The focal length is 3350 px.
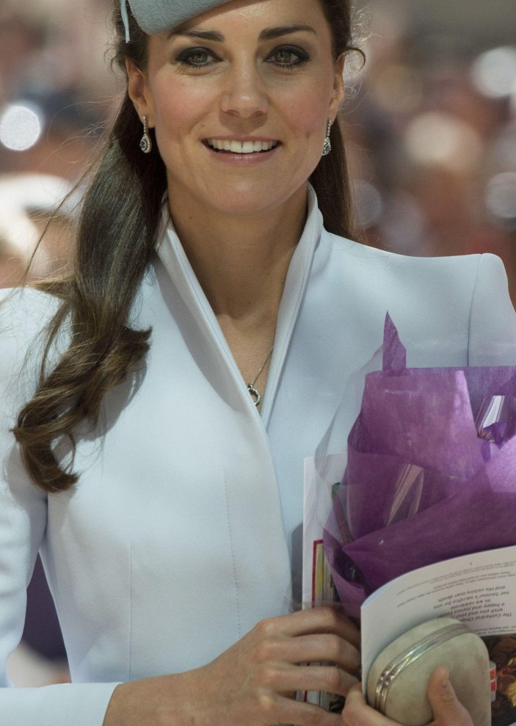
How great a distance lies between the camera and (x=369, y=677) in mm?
3231

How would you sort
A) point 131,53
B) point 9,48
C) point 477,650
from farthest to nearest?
point 9,48, point 131,53, point 477,650

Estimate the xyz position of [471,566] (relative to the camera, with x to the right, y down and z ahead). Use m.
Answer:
(0.21, 0.20, 3.22)

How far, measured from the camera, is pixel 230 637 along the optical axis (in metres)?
3.59

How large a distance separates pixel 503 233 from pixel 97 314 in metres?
6.79

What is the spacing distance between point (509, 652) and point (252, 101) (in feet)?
2.12

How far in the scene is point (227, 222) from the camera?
3823 millimetres

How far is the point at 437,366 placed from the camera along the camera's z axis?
12.1ft

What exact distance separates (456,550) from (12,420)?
61 cm

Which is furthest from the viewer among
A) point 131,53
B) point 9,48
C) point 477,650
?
point 9,48

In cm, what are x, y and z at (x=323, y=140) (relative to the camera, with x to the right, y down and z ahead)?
(7, -25, 380)

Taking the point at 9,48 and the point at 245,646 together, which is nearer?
the point at 245,646

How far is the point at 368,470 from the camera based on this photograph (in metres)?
3.26

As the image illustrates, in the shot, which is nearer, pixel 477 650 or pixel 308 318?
pixel 477 650

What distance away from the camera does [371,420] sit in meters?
3.28

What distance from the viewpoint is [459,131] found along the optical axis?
12.3m

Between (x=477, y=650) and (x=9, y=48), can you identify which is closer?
(x=477, y=650)

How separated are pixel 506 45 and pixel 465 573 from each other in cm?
3011

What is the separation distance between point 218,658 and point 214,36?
68 centimetres

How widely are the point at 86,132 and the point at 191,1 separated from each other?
111 centimetres

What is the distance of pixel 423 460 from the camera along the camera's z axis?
10.5ft

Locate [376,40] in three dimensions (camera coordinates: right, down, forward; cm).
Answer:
(58, -158, 1640)

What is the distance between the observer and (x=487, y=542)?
3.24 m
